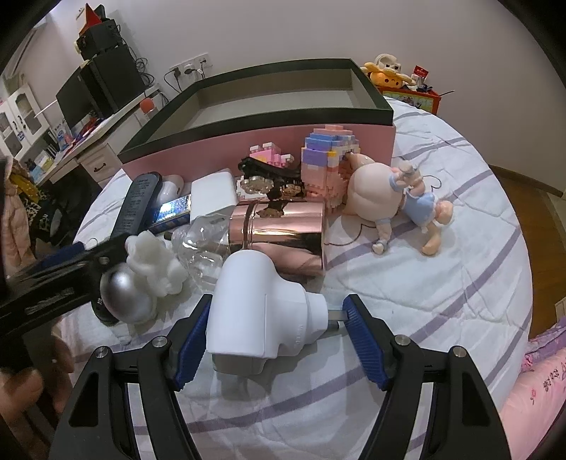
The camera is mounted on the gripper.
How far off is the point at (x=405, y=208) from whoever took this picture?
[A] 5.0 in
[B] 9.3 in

A

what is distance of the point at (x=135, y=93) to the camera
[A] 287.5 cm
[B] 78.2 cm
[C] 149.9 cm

B

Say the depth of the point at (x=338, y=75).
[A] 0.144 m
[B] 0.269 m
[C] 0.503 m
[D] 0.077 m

B

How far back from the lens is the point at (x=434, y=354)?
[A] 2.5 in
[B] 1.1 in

A

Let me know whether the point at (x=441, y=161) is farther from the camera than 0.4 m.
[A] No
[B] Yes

A

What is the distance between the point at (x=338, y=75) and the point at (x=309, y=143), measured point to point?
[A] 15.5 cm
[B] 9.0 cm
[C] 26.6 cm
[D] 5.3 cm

C

